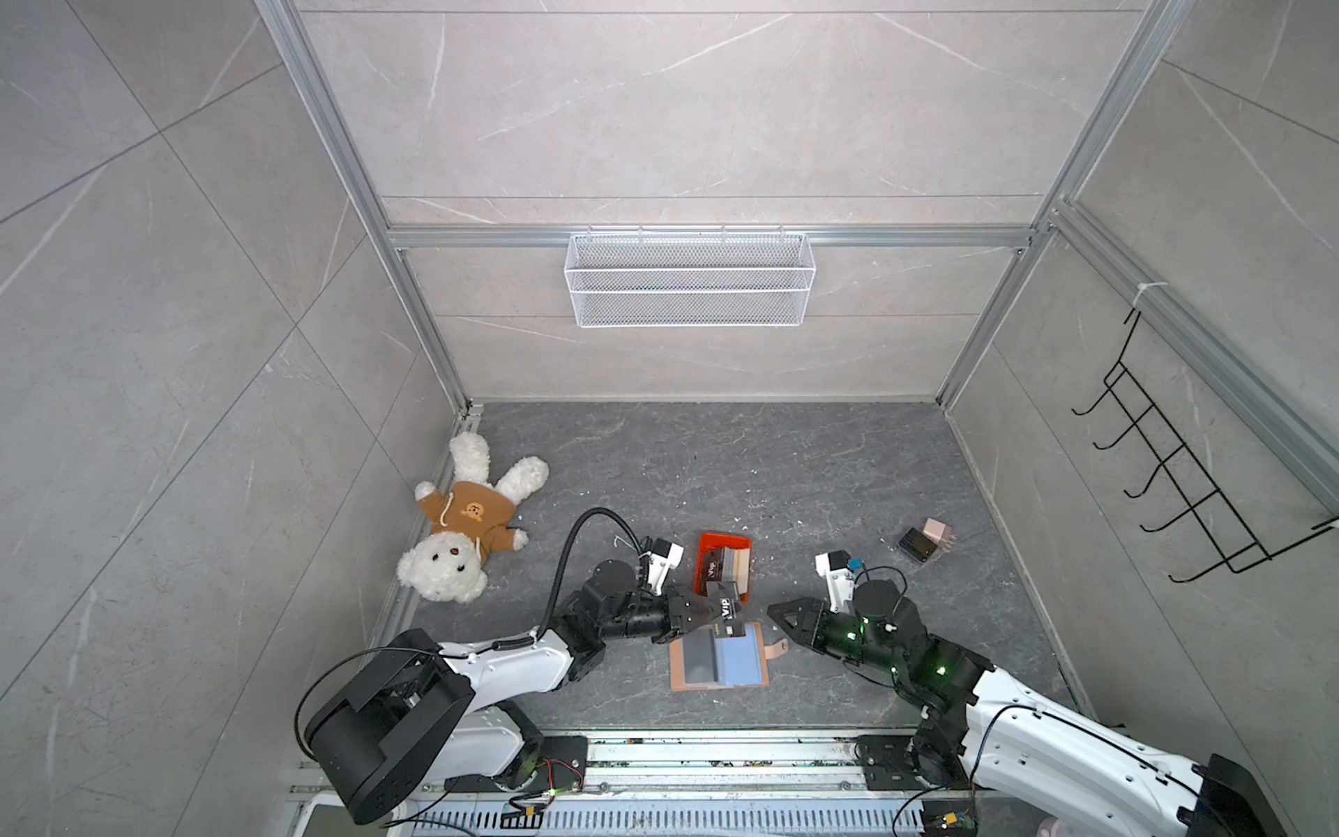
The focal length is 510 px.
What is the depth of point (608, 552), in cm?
98.3
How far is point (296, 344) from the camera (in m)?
0.740
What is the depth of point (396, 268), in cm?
96.3
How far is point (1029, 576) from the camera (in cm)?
99.9
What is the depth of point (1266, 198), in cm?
58.4
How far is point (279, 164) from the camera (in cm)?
70.7
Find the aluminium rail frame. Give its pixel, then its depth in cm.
(660, 784), 74.2 cm
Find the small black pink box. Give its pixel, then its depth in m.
(921, 543), 0.967 m
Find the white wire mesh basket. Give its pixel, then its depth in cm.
(612, 286), 90.3 cm
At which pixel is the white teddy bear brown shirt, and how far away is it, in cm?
(473, 517), 93.2 cm
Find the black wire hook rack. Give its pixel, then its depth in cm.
(1238, 548), 59.1 cm
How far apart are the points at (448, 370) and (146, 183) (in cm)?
64.6
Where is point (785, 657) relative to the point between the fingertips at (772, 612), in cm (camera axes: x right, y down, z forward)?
3.3, 9.5, 5.9
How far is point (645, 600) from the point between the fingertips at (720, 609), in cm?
12.6
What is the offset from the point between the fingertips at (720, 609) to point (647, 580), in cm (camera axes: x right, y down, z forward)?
-10.9, -5.5, -3.6
